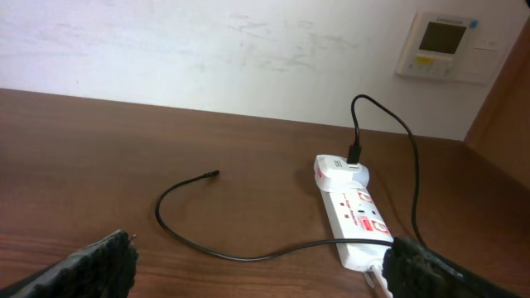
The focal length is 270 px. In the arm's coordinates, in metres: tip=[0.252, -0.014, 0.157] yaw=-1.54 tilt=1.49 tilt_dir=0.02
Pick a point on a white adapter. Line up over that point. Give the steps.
White adapter: pixel (356, 219)
Where the gripper would land: below the image
Gap right in the image ≈ 0.133 m
Gap up in the image ≈ 0.179 m
Image right, in the arm's axes = (cos(yaw), sin(yaw)) = (cos(-1.54), sin(-1.54)) = (0.031, -1.000)
Image up, in the arm's axes = (-sin(yaw), cos(yaw)) = (1.000, 0.031)
Move = gap right * image right + gap up * image up = 0.133 * (0.031, -1.000) + 0.179 * (1.000, 0.031) = (0.183, -0.127) m
Target = tip + move = (0.252, -0.014) + (0.183, -0.127) = (0.435, -0.141) m
Distance to move = sqrt(0.183^2 + (-0.127)^2) = 0.223 m
Lined up to begin with (within 0.02 m)? 0.223 >= 0.02, so no
